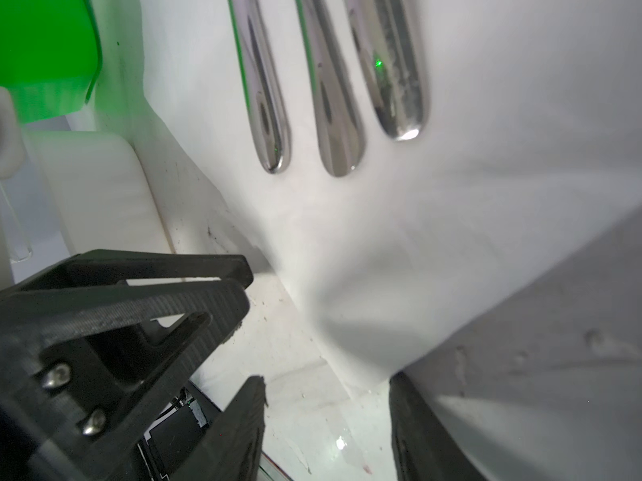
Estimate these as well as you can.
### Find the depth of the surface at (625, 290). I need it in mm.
48 millimetres

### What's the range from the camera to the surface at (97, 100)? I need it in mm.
287 millimetres

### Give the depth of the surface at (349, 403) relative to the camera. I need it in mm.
124 millimetres

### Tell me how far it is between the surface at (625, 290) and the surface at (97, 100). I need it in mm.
406 millimetres

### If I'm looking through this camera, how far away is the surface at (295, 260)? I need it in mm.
118 millimetres

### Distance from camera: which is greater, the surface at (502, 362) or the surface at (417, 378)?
The surface at (417, 378)

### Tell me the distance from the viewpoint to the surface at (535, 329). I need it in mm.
60 millimetres

